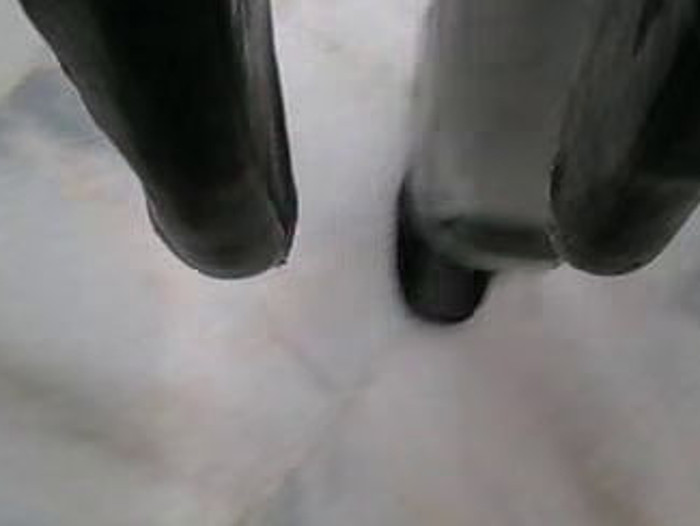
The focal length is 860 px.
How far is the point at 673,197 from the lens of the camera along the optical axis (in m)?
0.082

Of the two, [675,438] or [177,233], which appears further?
[675,438]

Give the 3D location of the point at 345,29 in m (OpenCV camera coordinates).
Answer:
(-0.002, -0.161, 0.600)

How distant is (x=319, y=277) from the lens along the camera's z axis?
1.888ft

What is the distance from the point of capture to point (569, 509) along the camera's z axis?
557 millimetres

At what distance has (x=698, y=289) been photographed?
1.918ft

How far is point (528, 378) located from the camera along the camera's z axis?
569mm

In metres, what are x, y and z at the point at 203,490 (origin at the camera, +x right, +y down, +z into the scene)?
(-0.095, 0.147, 0.551)

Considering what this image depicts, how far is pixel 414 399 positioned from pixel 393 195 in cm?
13.9

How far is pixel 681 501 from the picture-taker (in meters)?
0.560

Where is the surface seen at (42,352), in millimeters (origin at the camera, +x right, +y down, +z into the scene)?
(-198, 58, 561)

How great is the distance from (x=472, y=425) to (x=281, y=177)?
488mm

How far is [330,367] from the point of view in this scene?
56.6 centimetres

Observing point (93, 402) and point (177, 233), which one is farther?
point (93, 402)

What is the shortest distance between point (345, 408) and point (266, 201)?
0.485 meters

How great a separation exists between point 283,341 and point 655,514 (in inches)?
10.95

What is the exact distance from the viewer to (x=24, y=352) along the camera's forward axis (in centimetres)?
56.1

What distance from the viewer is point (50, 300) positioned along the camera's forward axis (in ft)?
1.859

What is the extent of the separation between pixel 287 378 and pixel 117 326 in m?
0.116

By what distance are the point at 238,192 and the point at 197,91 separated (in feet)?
0.053
